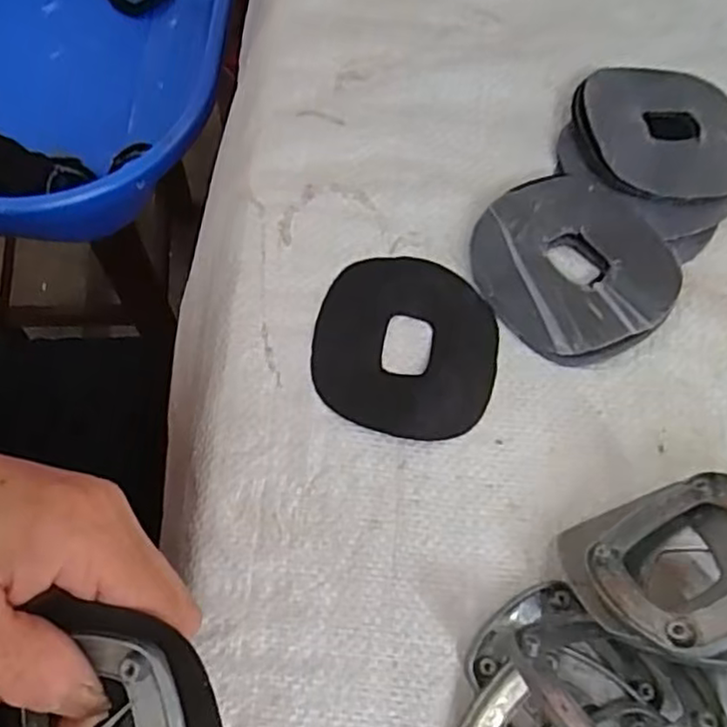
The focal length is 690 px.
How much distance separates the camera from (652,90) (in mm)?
372

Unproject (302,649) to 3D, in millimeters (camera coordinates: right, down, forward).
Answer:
(-23, 104, 241)

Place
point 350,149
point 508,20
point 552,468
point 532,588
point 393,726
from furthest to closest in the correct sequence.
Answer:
point 508,20
point 350,149
point 552,468
point 532,588
point 393,726

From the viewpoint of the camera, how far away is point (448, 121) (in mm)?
349

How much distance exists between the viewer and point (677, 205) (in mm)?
344

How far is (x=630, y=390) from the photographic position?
0.307m

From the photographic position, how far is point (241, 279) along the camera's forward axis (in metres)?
0.301

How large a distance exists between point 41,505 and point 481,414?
180 mm

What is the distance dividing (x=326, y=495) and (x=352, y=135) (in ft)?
0.573

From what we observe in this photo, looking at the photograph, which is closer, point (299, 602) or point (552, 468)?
point (299, 602)

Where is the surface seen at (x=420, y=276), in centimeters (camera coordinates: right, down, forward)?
(2.3, -3.7, 31.1)

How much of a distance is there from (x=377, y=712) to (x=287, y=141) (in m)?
0.250

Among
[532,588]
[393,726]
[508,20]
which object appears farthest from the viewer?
[508,20]

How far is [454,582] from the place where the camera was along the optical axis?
26.1 centimetres

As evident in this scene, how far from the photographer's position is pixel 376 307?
302 millimetres

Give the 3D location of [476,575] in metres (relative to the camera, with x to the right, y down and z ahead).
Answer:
(0.042, 0.082, 0.264)

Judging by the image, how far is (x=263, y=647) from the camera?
0.786 feet

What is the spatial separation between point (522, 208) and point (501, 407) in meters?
0.094

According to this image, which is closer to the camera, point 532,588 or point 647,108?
point 532,588

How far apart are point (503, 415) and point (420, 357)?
0.042m

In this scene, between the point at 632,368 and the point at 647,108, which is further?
the point at 647,108

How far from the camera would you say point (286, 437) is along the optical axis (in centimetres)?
27.3

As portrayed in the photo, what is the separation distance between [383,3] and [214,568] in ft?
0.972
